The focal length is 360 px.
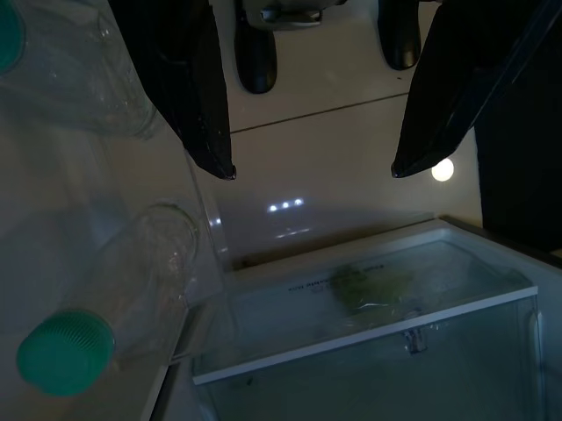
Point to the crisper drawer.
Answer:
(377,307)

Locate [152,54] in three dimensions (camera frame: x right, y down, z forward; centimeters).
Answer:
(-2.4, -2.8, 6.6)

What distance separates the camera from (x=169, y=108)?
0.077 metres

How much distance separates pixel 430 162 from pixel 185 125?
0.062m

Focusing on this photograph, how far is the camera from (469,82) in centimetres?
7.1

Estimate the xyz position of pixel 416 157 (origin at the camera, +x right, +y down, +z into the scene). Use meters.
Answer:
(0.036, -0.013, 0.094)

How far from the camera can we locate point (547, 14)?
0.061 meters

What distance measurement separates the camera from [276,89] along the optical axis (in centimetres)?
65.6

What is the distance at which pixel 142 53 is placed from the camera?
0.067 meters

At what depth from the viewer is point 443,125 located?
0.080m

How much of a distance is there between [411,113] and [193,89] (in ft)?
0.196

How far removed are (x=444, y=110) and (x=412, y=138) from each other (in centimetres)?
1.9

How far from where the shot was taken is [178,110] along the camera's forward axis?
0.252 feet

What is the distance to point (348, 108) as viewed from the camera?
66.7 centimetres
